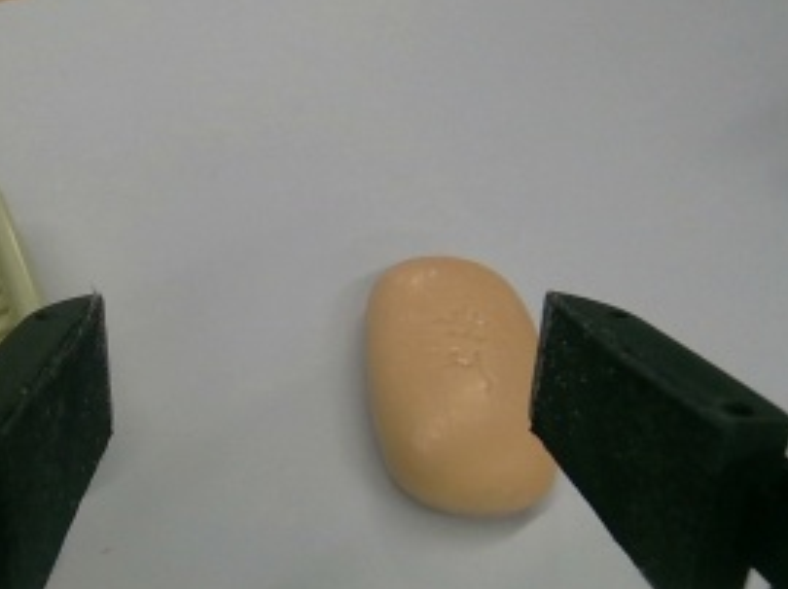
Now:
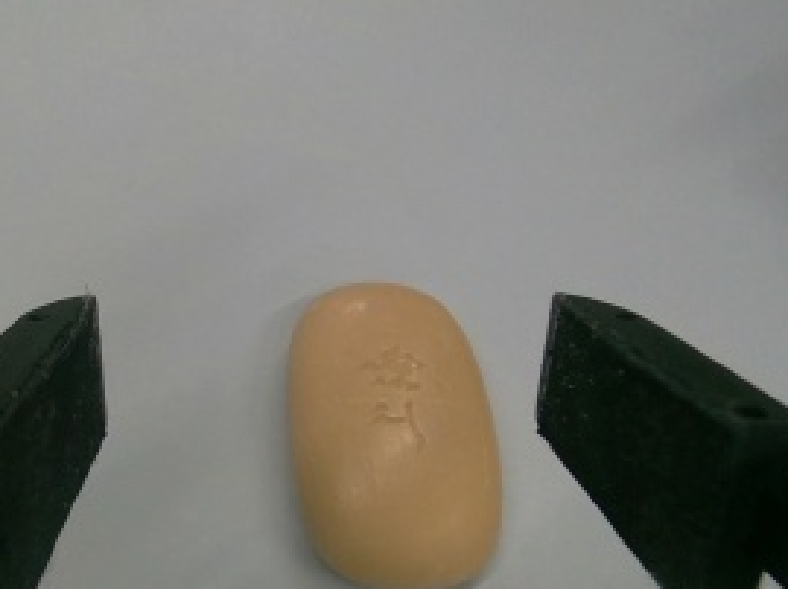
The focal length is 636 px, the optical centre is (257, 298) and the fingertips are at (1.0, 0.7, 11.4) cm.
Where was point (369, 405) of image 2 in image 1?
[442, 352]
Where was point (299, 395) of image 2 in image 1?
[378, 345]
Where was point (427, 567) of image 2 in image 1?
[494, 489]
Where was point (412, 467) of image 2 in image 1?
[482, 405]
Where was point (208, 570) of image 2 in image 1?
[295, 494]
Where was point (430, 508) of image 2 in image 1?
[498, 439]
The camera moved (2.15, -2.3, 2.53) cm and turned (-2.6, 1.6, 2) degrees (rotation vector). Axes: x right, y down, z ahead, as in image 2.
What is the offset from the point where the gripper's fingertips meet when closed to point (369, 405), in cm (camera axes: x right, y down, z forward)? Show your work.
In image 1: (442, 352)
Lens distortion: small
Corrected for the turn = (442, 352) rotated by (2.6, -1.6, -2) degrees = (424, 317)
Disparity in y = 317 - 405 = -88 px
Pixels from centre = 317 - 298 = 19 px
Depth = (focal length × move down - pixels from centre × move ahead) / disparity = (636 × (-2.3) - 19 × 2.53) / (-88) = (-1462.8 - 48.07) / (-88) = -1510.87 / (-88) = 17.2 cm
Right of the camera = (x - centre x) × depth / focal length = (369 - 257) × 17.2 / 636 = 3.0 cm
Down from the camera = (y - centre y) × depth / focal length = (405 - 298) × 17.2 / 636 = 2.9 cm
From the fingertips = (right, down, depth) - fingertips = (3.0, 2.9, 17.2) - (1.0, 0.7, 11.4) = (2.0, 2.2, 5.8) cm
Between the fingers? no
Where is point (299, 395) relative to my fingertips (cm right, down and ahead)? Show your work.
In image 1: (378, 345)
Lens distortion: small
Corrected for the turn = (378, 345) rotated by (2.6, -1.6, -2) degrees = (360, 312)
Disparity in y = 312 - 395 = -83 px
Pixels from centre = 312 - 298 = 14 px
Depth = (focal length × move down - pixels from centre × move ahead) / disparity = (636 × (-2.3) - 14 × 2.53) / (-83) = (-1462.8 - 35.42) / (-83) = -1498.22 / (-83) = 18.1 cm
Right of the camera = (x - centre x) × depth / focal length = (299 - 257) × 18.1 / 636 = 1.2 cm
Down from the camera = (y - centre y) × depth / focal length = (395 - 298) × 18.1 / 636 = 2.8 cm
From the fingertips = (right, down, depth) - fingertips = (1.2, 2.8, 18.1) - (1.0, 0.7, 11.4) = (0.2, 2.1, 6.7) cm
Between the fingers? no
